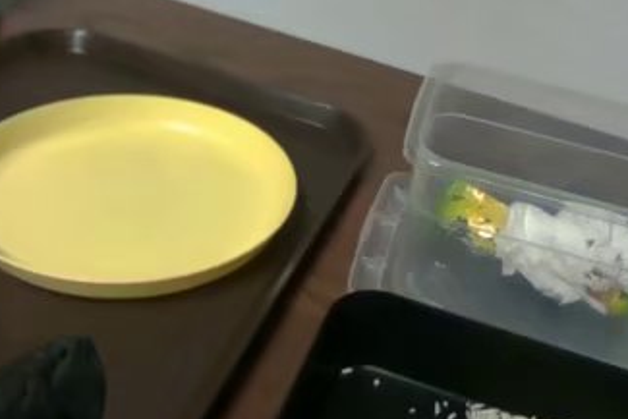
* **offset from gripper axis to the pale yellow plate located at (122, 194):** Left by 16.6 cm, then down by 10.5 cm.
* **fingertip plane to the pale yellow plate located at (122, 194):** 25.5 cm.
